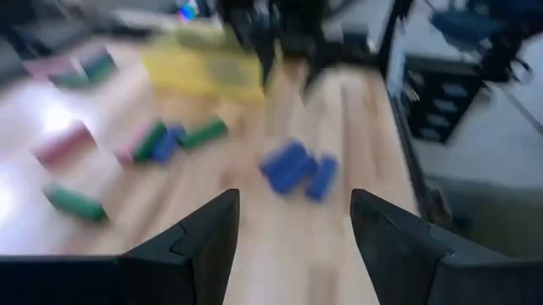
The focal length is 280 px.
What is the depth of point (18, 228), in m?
0.305
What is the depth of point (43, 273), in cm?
3.5
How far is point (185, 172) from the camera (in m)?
0.382
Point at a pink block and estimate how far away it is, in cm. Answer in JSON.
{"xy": [53, 152], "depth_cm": 37.7}
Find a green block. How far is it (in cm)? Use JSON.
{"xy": [70, 202], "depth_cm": 30.7}
